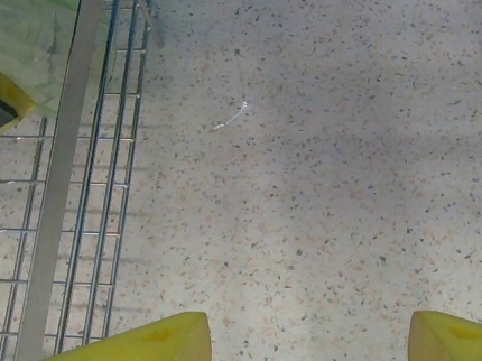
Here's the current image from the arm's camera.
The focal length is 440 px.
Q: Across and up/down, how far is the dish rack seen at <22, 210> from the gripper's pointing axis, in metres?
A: Left by 0.196 metres / down by 0.086 metres.
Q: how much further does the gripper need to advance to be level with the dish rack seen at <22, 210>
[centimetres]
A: 19.0 centimetres.
